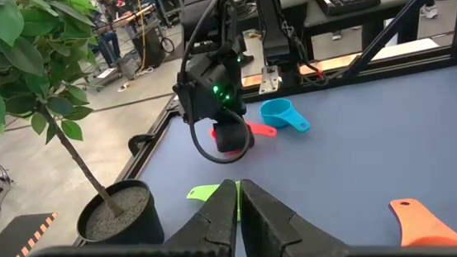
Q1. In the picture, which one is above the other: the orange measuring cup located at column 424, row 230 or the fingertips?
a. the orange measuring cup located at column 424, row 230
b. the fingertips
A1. b

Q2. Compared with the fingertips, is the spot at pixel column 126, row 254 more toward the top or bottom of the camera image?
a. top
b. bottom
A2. b

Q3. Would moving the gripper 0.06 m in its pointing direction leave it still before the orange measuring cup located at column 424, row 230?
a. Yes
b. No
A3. a

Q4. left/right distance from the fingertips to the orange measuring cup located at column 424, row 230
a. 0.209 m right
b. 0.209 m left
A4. a

